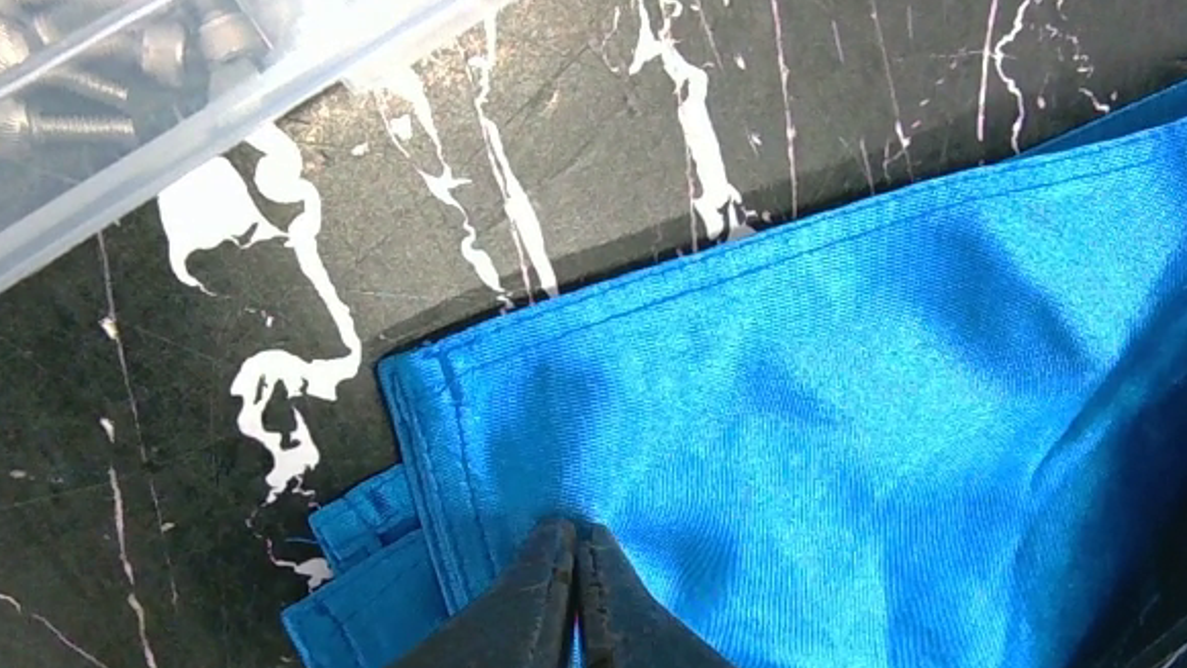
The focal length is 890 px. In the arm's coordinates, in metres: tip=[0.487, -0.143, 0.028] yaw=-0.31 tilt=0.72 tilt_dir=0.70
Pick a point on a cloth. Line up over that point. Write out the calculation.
Cloth: pixel (881, 415)
Where the gripper would land: (550, 514)
Gap right in the picture: about 0.067 m
Gap up in the picture: about 0.013 m
Picture right, in the arm's axes = (cos(yaw), sin(yaw)) = (cos(-0.31), sin(-0.31)) = (0.952, -0.305)
Picture up, in the arm's axes = (-sin(yaw), cos(yaw)) = (0.305, 0.952)
Move = gap right * picture right + gap up * picture up = 0.067 * (0.952, -0.305) + 0.013 * (0.305, 0.952) = (0.068, -0.008) m
Goal = tip + move = (0.487, -0.143) + (0.068, -0.008) = (0.555, -0.151) m
Length of the move = sqrt(0.068^2 + (-0.008)^2) = 0.068 m
Lined up before the move (within 0.02 m)? 0.068 >= 0.02, so no
